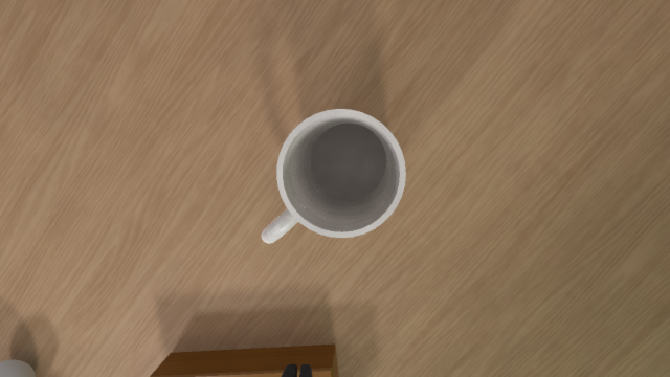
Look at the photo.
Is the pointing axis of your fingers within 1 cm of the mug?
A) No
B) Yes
A
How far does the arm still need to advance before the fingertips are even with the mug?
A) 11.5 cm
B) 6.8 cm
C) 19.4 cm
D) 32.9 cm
C
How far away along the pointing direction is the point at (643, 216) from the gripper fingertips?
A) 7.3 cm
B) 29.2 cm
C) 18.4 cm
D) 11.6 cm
C
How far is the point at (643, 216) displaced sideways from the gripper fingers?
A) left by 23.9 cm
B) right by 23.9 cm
B
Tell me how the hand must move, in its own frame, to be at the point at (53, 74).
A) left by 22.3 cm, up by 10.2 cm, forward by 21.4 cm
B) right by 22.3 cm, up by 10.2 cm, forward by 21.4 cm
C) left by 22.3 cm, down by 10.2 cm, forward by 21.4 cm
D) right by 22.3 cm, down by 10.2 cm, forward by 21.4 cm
A
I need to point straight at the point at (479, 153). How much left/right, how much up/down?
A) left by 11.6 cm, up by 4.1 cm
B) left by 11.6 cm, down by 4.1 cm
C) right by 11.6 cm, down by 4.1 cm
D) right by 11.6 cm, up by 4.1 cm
D
